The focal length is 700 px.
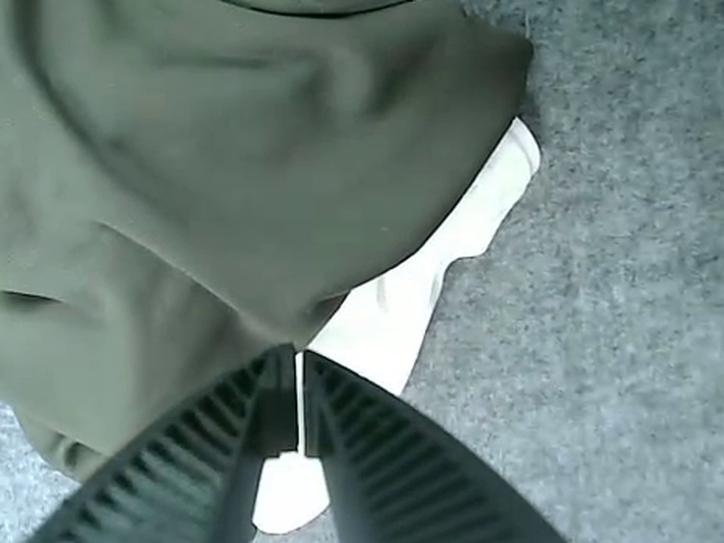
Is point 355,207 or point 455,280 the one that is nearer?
point 355,207

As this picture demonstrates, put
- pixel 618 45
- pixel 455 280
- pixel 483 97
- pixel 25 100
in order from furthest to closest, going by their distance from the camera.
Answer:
pixel 455 280 > pixel 618 45 > pixel 483 97 > pixel 25 100

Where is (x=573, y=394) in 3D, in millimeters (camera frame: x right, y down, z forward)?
(74, 43, 251)

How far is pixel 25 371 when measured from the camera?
0.220m

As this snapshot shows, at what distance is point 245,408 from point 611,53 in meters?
0.178

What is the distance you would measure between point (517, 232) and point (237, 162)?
0.339 ft

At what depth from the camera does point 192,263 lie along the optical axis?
186 millimetres

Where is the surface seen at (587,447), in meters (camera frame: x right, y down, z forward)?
(0.079, 0.062, 0.253)

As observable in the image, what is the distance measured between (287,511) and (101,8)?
0.193 metres

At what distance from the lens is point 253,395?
0.114 m

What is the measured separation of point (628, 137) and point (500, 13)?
0.058m

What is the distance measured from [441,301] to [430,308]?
3.3 centimetres

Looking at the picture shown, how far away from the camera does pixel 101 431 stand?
0.695ft

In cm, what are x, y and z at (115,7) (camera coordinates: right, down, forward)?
(-7.1, -7.6, 19.8)

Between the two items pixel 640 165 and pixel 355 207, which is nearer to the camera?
pixel 355 207

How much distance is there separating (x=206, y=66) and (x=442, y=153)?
72mm

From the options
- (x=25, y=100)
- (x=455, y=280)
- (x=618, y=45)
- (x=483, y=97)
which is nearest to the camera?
(x=25, y=100)

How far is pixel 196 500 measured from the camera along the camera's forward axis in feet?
0.293

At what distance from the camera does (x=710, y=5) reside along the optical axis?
22.1cm

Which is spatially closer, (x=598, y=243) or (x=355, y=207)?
(x=355, y=207)

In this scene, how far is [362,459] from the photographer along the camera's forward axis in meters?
0.101

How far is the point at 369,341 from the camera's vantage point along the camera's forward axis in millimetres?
223

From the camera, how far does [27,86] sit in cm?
18.4
